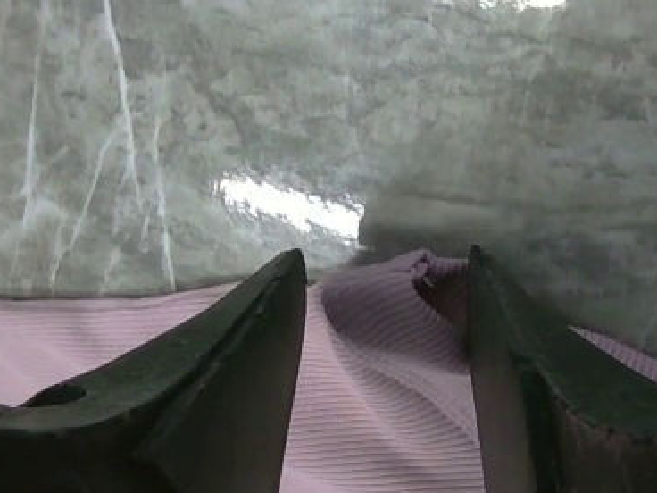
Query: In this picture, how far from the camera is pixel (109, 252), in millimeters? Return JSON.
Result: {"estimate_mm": 204}
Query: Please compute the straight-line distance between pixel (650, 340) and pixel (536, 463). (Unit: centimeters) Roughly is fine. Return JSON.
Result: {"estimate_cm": 8}
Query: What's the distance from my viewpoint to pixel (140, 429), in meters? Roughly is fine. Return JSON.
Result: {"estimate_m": 0.07}
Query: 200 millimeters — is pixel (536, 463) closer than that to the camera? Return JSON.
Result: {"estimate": true}
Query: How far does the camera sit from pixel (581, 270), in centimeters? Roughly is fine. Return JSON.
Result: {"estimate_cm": 14}
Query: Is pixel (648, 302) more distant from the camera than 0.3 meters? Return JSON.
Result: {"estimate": false}
